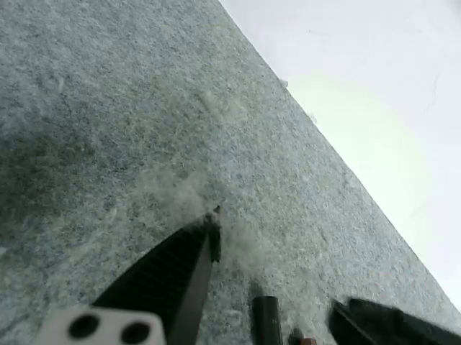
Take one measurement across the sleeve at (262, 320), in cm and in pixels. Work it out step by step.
Actual span ≈ 1.9 cm
Opposite edges: (252, 322), (279, 319)
Span in the image = √((279 − 252)² + (322 − 319)²) = 27 px
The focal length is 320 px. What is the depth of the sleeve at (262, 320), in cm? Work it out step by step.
Distance = focal length × actual span ÷ span in the image = 320 × 1.9 ÷ 27 = 22.5 cm
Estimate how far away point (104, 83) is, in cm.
22.9
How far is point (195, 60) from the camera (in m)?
0.32
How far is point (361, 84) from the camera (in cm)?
40.2
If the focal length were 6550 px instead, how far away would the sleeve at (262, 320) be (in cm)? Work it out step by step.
Distance = focal length × actual span ÷ span in the image = 6550 × 1.9 ÷ 27 = 460.9 cm
